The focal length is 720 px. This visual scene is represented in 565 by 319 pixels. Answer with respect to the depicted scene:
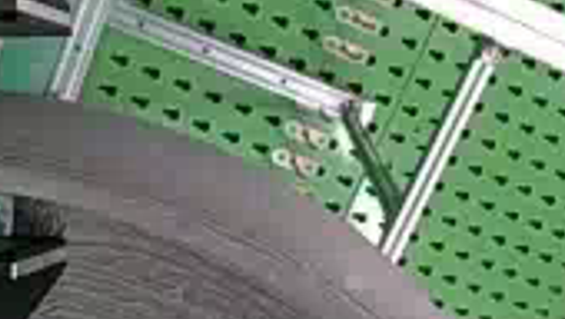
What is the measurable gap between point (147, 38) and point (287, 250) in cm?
97.5

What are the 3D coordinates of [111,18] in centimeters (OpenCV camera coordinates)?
(-24.4, -20.5, 106.4)

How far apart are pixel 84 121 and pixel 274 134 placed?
1.021 m

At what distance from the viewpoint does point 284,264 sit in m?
0.136

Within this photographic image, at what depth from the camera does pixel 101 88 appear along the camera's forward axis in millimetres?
1126

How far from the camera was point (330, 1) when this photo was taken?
1098mm

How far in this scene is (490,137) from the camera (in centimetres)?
117.9

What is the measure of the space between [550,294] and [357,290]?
1.250 m

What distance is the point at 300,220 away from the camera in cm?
14.4

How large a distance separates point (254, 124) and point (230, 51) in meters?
0.130

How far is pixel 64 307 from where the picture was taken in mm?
180

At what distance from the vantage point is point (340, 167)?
3.877 feet

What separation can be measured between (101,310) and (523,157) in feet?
3.650

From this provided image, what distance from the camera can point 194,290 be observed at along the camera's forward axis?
0.174 meters

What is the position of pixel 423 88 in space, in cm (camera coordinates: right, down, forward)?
(23.2, -11.6, 114.7)

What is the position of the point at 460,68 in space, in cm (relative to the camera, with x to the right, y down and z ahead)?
(29.1, -14.9, 114.1)

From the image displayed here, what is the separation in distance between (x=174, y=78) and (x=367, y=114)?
307 millimetres

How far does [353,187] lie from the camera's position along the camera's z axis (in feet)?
3.916
